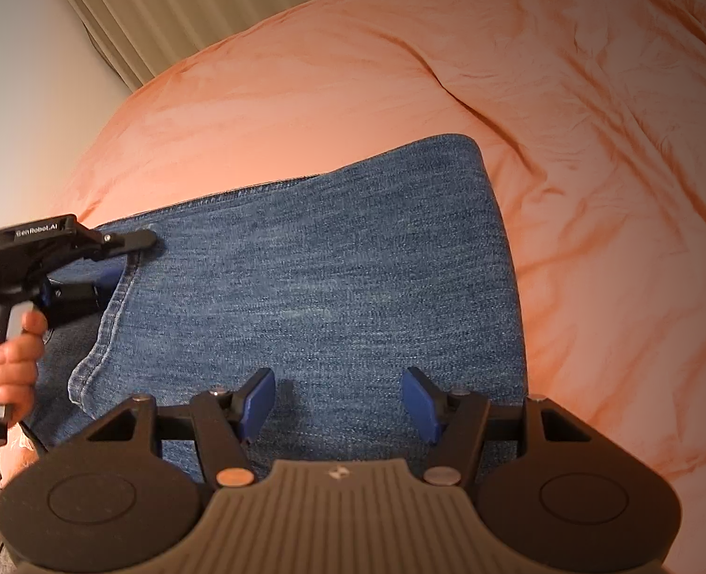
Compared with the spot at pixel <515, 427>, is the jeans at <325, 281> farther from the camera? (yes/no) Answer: Yes.
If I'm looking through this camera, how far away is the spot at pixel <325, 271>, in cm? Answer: Around 18.2cm.
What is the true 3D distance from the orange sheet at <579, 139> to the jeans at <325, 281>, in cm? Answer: Around 23.8cm.
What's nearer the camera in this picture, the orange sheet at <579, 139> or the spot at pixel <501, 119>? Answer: The orange sheet at <579, 139>.
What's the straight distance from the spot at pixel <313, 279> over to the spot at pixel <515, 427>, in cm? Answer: Around 12.8cm.
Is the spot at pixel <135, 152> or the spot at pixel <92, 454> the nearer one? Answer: The spot at pixel <92, 454>.
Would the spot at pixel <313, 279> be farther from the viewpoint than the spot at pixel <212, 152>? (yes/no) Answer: No.
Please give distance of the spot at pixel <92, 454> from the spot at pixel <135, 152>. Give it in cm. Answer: Around 61.9cm.
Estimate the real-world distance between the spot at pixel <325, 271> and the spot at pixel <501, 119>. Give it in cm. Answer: Around 21.3cm.
